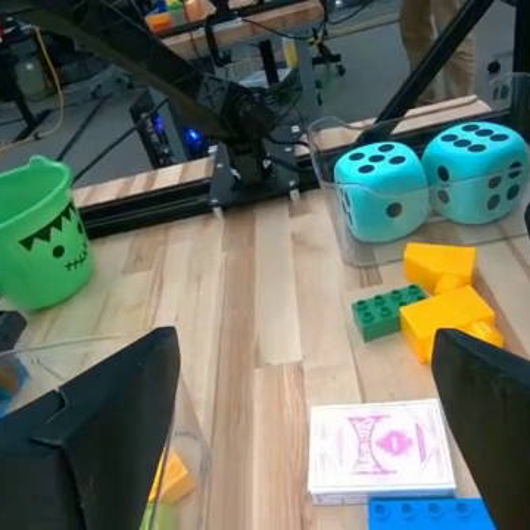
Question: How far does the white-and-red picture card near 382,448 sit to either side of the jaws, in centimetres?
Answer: Approximately 6.6 cm to the right.

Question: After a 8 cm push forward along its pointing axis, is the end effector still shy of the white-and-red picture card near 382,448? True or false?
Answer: true

